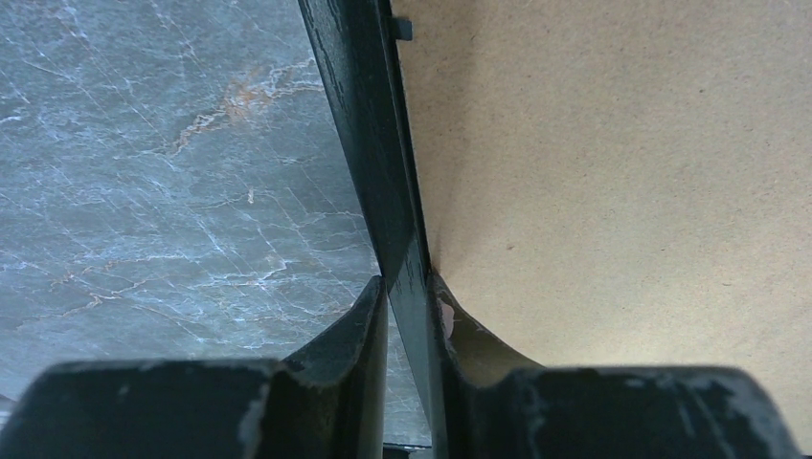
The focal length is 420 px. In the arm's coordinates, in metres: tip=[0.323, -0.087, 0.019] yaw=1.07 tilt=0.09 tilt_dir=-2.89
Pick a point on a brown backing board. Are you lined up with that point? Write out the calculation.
Brown backing board: pixel (610, 115)
Where the gripper would land: (408, 258)
Offset right in the picture ~ 0.052 m
Offset up in the picture ~ 0.066 m
Picture right, in the arm's axes = (cos(yaw), sin(yaw)) = (cos(1.07), sin(1.07)) = (0.480, 0.877)
Picture up, in the arm's axes = (-sin(yaw), cos(yaw)) = (-0.877, 0.480)
Move = offset right * picture right + offset up * picture up = 0.052 * (0.480, 0.877) + 0.066 * (-0.877, 0.480) = (-0.033, 0.077) m
Target = tip + move = (0.323, -0.087) + (-0.033, 0.077) = (0.290, -0.010) m
Distance to move = sqrt((-0.033)**2 + 0.077**2) = 0.084 m
Lined up (within 0.02 m)? 0.084 >= 0.02, so no
